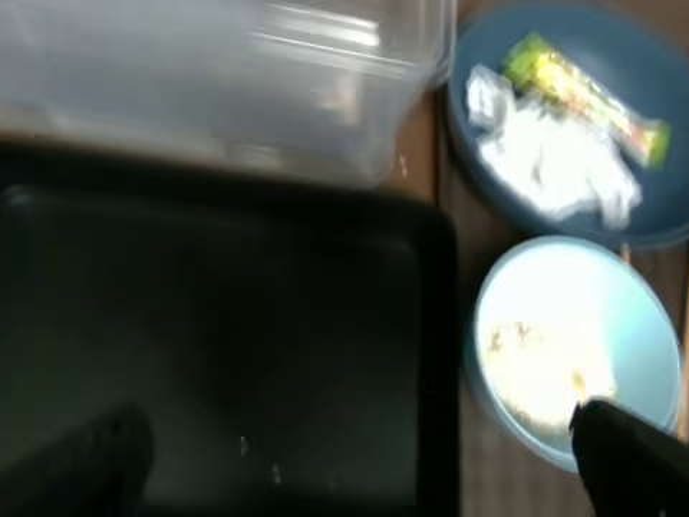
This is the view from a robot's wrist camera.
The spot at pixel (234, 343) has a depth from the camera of 26.0 centimetres.
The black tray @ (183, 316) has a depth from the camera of 26.0 centimetres.
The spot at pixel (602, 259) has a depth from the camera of 26.5 centimetres.
